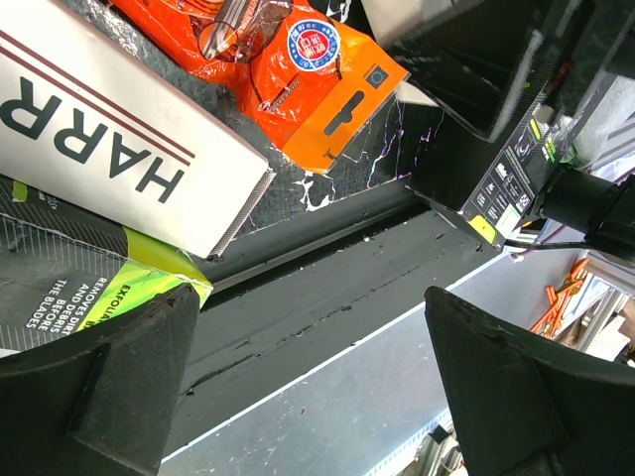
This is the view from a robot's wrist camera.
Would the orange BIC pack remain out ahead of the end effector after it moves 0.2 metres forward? no
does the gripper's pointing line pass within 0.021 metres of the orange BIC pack no
